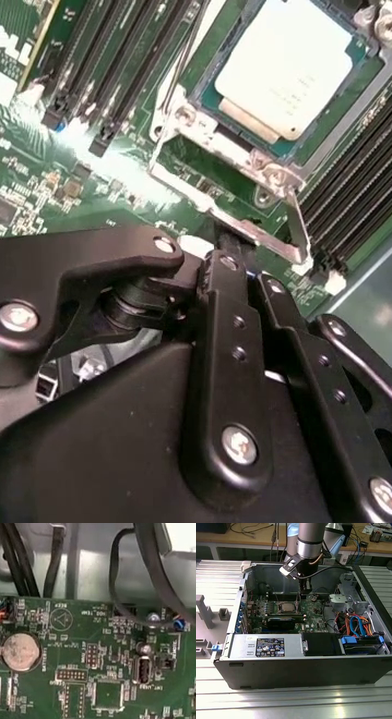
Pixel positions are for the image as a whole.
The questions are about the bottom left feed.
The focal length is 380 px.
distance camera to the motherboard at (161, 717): 0.207 m
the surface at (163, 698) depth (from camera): 0.208 m
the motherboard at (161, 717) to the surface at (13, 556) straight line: 0.123 m
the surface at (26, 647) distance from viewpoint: 0.200 m
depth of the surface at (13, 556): 0.217 m
